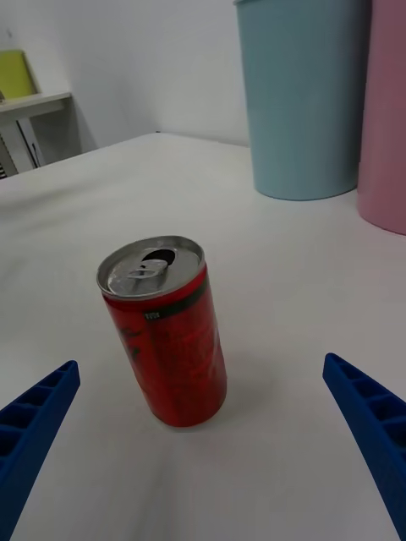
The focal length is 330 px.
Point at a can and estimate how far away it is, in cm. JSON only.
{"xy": [166, 330], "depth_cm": 14.7}
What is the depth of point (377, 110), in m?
0.30
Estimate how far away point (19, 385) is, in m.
0.25
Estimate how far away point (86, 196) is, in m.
0.59
